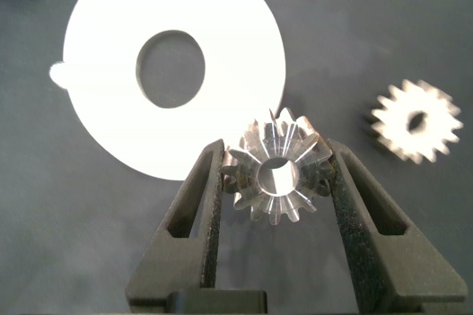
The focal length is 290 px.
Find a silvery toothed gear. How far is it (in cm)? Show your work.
Location: (277, 170)
Edge pixels: (245, 207), (315, 132)
Size in pixels = sqrt((315 - 245)^2 + (207 - 132)^2) = 103 px
Real size ≈ 3.9 cm
Distance from the camera = focal length * real size / size in pixels = 290 * 3.9 / 103 = 11.0 cm
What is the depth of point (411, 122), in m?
0.184
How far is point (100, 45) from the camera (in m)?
0.185
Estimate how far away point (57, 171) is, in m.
0.210
